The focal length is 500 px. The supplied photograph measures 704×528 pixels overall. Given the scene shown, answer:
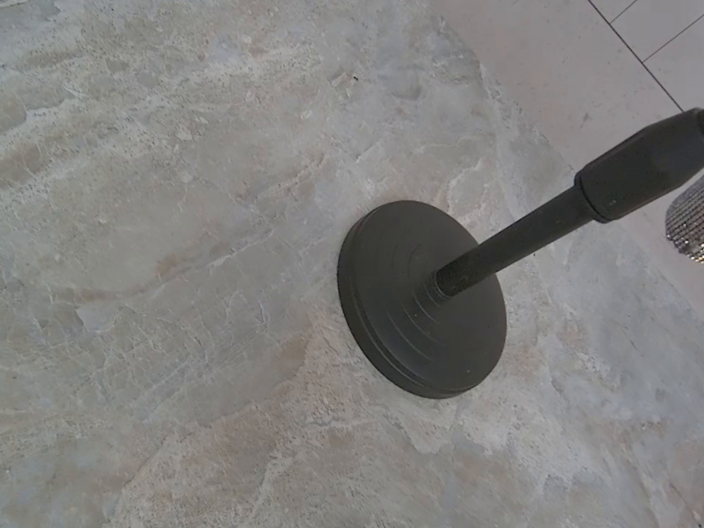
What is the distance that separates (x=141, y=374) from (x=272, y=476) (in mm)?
72

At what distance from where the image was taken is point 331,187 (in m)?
0.302

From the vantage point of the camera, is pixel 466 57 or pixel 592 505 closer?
pixel 592 505

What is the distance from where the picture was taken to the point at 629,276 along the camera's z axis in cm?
43.7

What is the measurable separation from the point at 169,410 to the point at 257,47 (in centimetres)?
21.5

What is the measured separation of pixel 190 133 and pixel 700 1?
13.79 inches

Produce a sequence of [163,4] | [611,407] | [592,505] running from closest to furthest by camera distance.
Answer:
[163,4], [592,505], [611,407]

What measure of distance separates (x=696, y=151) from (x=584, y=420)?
20.0cm

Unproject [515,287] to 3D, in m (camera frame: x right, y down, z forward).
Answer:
(0.105, 0.017, 0.357)

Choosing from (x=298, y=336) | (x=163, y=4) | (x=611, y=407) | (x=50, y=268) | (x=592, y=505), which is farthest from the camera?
(x=611, y=407)

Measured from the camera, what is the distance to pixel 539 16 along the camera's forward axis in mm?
430

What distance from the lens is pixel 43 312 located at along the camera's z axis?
189 millimetres

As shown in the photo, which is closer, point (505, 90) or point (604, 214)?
point (604, 214)

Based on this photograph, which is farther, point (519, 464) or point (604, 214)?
point (519, 464)

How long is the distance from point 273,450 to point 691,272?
40.5cm

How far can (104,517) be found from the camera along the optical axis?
0.564 ft

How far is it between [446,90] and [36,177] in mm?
295

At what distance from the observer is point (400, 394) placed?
271 mm

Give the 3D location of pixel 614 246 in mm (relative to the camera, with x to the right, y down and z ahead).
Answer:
(204, -10, 442)

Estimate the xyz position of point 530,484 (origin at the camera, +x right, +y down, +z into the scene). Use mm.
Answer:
(99, 119, 295)

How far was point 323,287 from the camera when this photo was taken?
0.889 ft

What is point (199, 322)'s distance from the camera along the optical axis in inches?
8.81

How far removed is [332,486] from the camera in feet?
0.751
